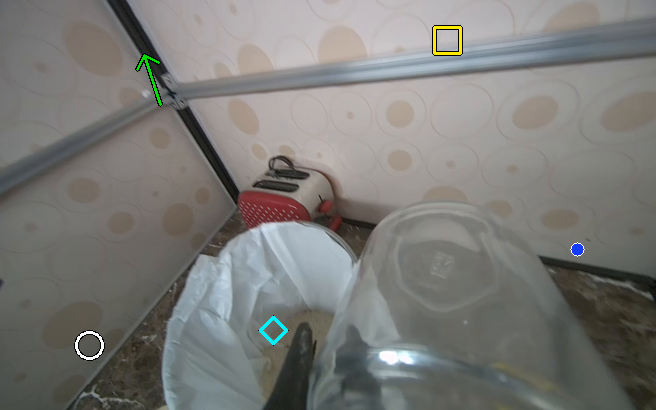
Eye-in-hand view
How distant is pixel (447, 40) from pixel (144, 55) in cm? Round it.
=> 76 cm
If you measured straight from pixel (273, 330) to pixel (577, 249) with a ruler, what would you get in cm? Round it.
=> 70 cm
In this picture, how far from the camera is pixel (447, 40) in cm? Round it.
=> 37 cm
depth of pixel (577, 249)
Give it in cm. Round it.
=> 51 cm
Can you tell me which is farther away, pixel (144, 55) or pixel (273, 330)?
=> Pixel (144, 55)
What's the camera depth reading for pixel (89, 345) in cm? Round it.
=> 61 cm
